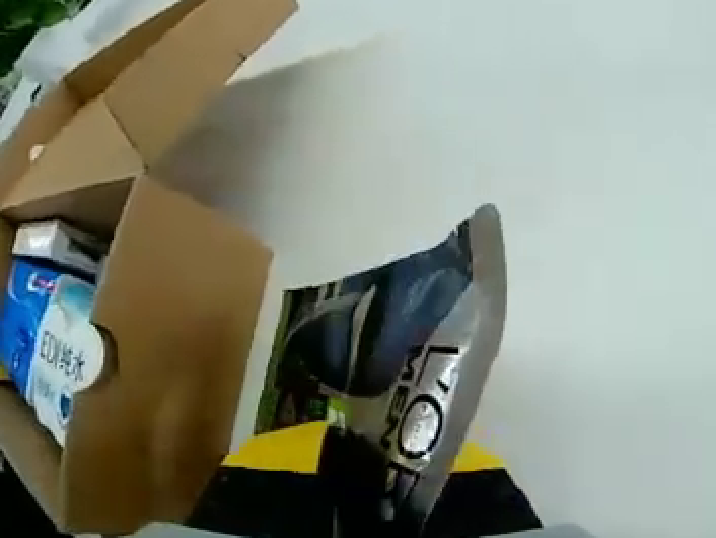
Which object, the spot at pixel (181,518) or the spot at pixel (625,510), has more distance to the camera?
=> the spot at pixel (181,518)
Please estimate how far the spot at pixel (621,364) lies from the spot at pixel (597,262).
=> roughly 41 mm
The spot at pixel (252,301) is how far from the camera?
=> roughly 213 mm
How far does the spot at pixel (637,17) sit from the spot at pixel (218,325)?
=> roughly 273 mm
What is the direct line distance between the spot at pixel (181,518) and the spot at pixel (252,301)?
=> roughly 117 mm
